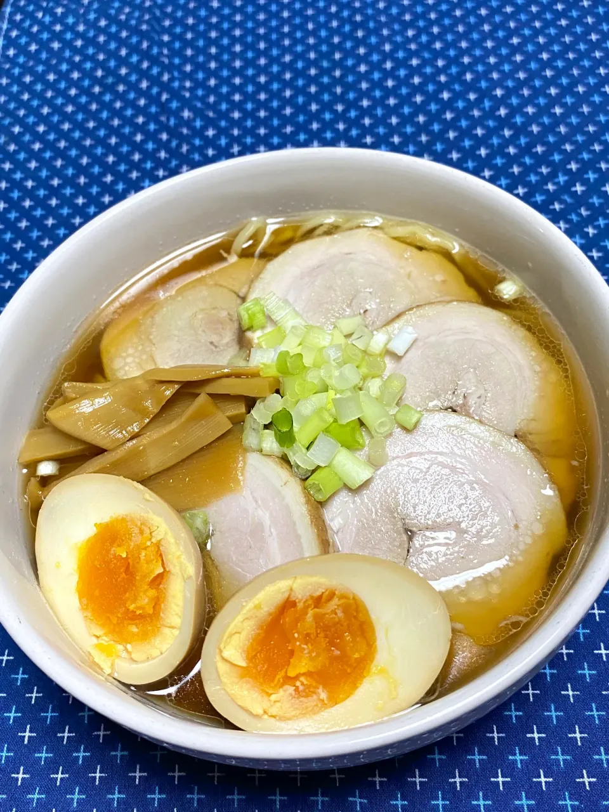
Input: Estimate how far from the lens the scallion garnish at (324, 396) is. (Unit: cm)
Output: around 23.1 cm
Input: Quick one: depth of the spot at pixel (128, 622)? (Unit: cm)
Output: around 20.7 cm
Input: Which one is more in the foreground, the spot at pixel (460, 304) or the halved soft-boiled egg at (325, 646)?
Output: the halved soft-boiled egg at (325, 646)
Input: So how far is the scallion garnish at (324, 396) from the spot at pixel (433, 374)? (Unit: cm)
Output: around 3.2 cm
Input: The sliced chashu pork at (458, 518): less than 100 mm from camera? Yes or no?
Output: no
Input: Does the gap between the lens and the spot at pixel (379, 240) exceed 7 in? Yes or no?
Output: yes
